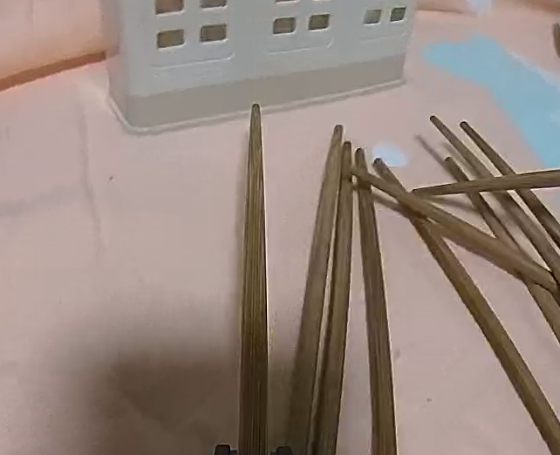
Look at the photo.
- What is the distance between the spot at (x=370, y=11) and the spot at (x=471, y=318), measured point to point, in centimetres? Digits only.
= 19.0
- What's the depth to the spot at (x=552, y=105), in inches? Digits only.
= 14.6
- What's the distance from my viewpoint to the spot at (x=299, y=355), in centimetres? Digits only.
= 18.4
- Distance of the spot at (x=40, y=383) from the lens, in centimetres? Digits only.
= 16.6
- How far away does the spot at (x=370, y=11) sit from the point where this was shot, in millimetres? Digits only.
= 298
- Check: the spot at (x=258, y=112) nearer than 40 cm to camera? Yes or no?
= yes
